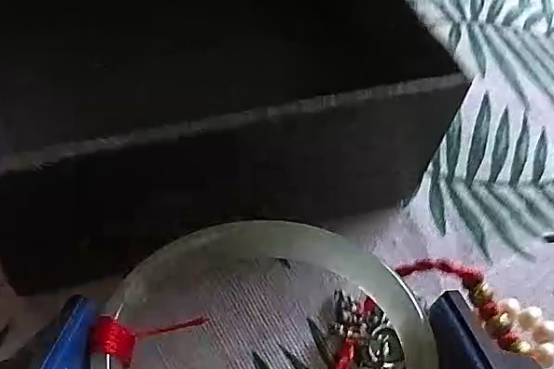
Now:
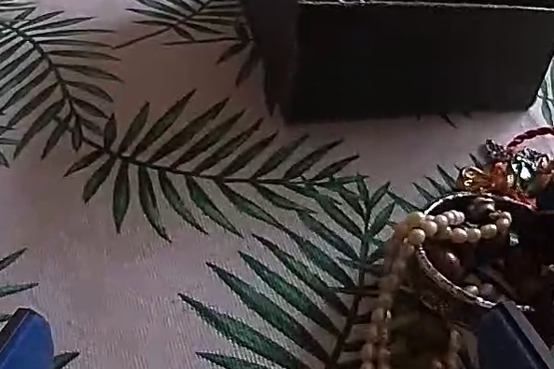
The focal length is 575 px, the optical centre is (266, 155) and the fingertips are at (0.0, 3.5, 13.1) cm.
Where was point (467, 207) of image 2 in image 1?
out of view
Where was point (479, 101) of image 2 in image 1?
[328, 212]
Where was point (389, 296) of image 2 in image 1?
out of view
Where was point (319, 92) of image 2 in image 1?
[56, 266]
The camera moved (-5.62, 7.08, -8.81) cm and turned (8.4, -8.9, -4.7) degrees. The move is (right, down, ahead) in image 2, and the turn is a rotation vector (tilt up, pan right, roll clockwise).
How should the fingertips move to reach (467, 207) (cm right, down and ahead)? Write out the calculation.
Same point in image 1: out of view, so can't triangulate
Depth ≈ 19.1 cm
Right of the camera ≈ 7.0 cm
Down from the camera ≈ 1.8 cm
Offset = (right, down, depth) - fingertips = (7.0, 1.8, 19.1) - (0.0, 3.5, 13.1) = (7.0, -1.7, 6.0) cm
Would closing now pinch that exact spot? no
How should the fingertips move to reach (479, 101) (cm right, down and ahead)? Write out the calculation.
Same point in image 1: (328, 212)
Lens distortion: noticeable, but triangulation still works here
Without the rotation = (328, 212) rotated by (-8.4, 8.9, 4.7) degrees = (415, 311)
Parallax in y = 311 - 101 = 210 px
Pixels from centre = 311 - 155 = 156 px
Depth = (focal length · move down - pixels from centre · move ahead) / parallax = (575 · 7.08 - 156 · (-8.81)) / 210 = (4071 - (-1374.36)) / 210 = 5445.36 / 210 = 25.9 cm
Right of the camera ≈ 10.1 cm
Down from the camera ≈ -2.6 cm
Offset = (right, down, depth) - fingertips = (10.1, -2.6, 25.9) - (0.0, 3.5, 13.1) = (10.1, -6.1, 12.8) cm
Would closing now pinch that exact spot? no
